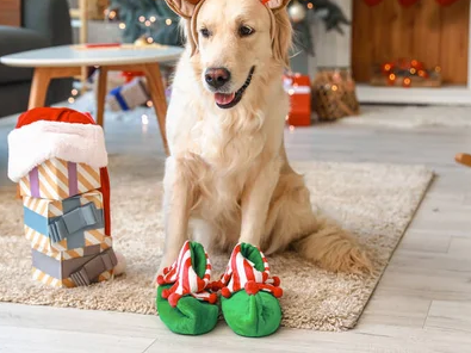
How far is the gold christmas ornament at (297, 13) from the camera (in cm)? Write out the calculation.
Edge pixels: (295, 1), (295, 23)
Real size ≈ 11.4 cm
Size in the image = 23 - 1 = 22 px
Focal length ≈ 860 px
Depth = focal length × real size / size in the image = 860 × 11.4 / 22 = 445.6 cm
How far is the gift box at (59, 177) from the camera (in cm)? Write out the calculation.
Edge pixels: (19, 180), (101, 186)
Real size ≈ 17.2 cm
Size in the image = √((101 - 19)² + (186 - 180)²) = 82 px
Depth = focal length × real size / size in the image = 860 × 17.2 / 82 = 180.4 cm
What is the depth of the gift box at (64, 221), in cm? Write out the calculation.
Edge pixels: (23, 221), (104, 221)
Real size ≈ 17.0 cm
Size in the image = 104 - 23 = 81 px
Depth = focal length × real size / size in the image = 860 × 17.0 / 81 = 180.5 cm
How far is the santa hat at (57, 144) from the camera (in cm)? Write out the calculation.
Edge pixels: (7, 145), (105, 146)
Real size ≈ 20.8 cm
Size in the image = √((105 - 7)² + (146 - 145)²) = 98 px
Depth = focal length × real size / size in the image = 860 × 20.8 / 98 = 182.5 cm
